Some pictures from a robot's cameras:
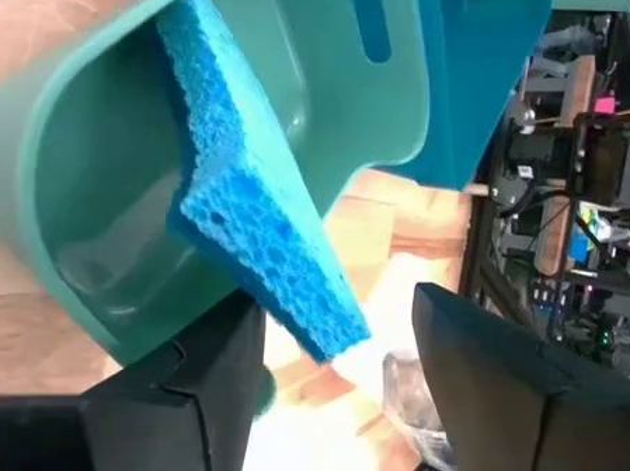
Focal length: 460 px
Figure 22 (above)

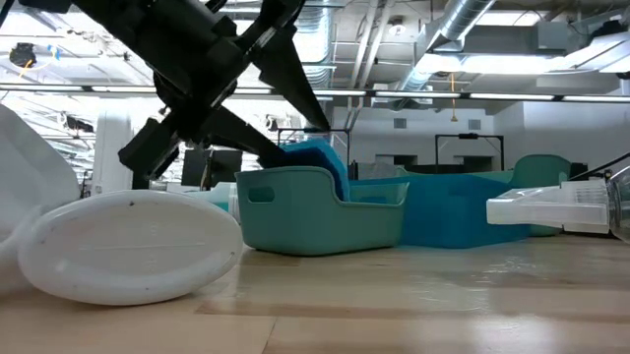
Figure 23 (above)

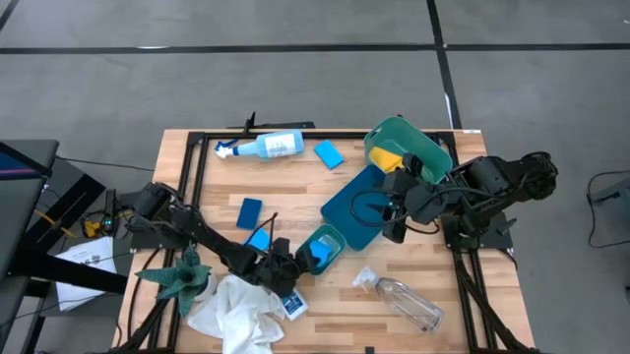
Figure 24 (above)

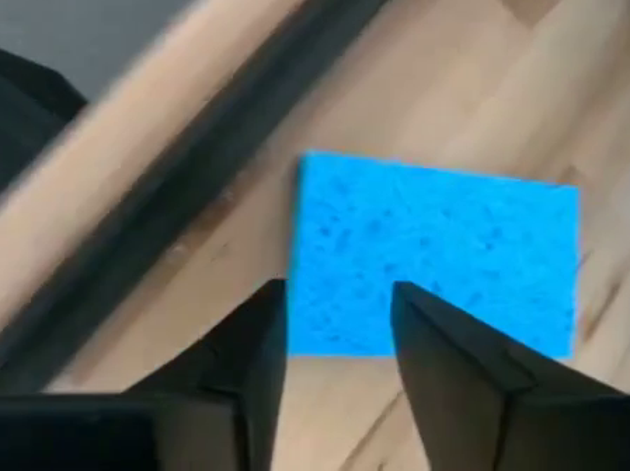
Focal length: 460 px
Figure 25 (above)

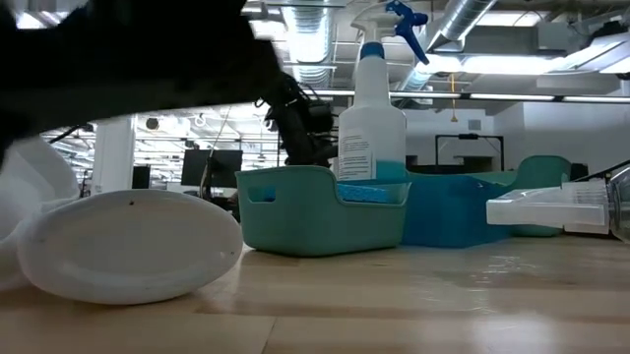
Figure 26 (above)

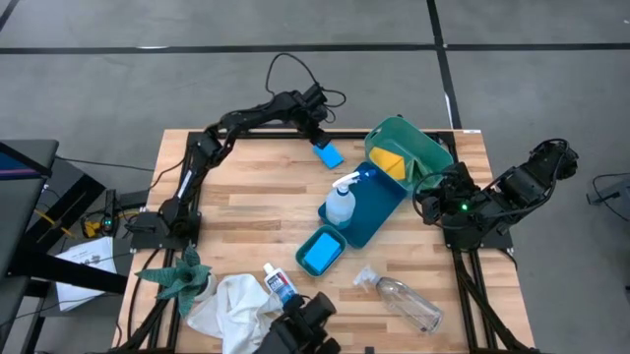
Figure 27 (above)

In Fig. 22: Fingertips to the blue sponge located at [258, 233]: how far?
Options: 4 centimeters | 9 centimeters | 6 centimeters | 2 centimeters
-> 4 centimeters
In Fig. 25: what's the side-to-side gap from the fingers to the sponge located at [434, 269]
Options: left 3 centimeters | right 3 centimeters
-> right 3 centimeters
